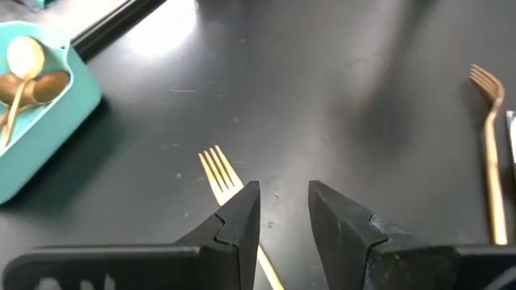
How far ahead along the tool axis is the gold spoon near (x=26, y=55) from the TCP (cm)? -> Roughly 25.0 cm ahead of the tips.
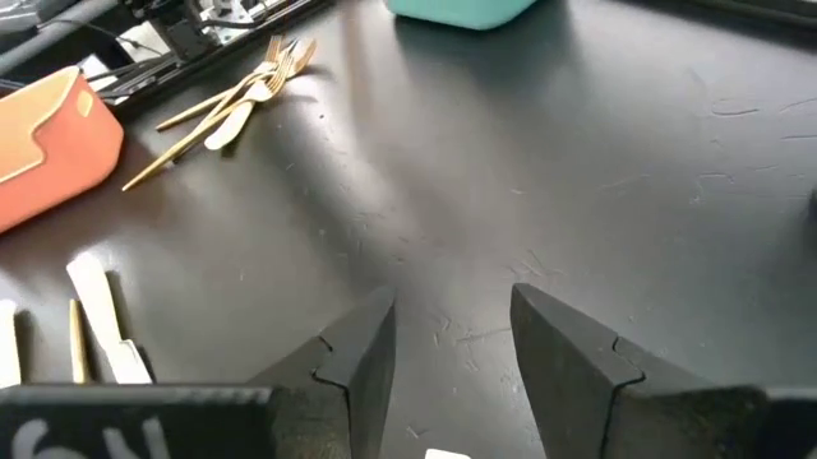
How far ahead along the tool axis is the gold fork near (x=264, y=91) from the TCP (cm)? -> Roughly 36.7 cm ahead of the tips.
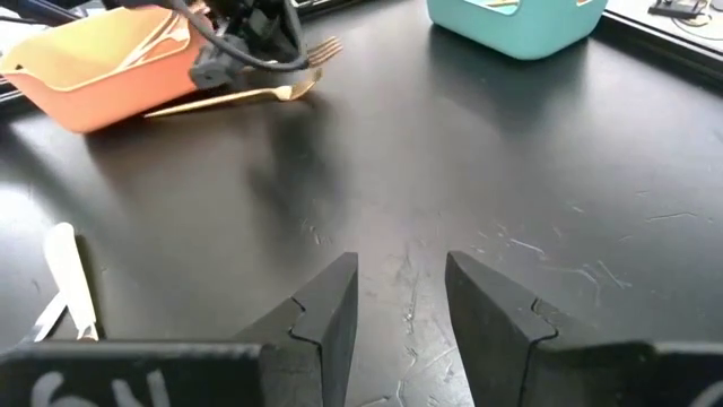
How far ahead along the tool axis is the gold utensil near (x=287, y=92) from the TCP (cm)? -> Roughly 33.5 cm ahead of the tips.
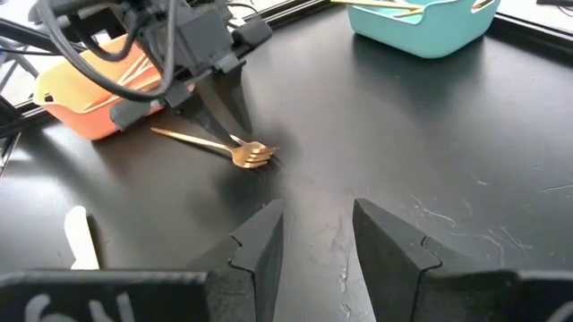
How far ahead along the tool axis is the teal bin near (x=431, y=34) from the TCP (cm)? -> Roughly 30.0 cm ahead of the tips.
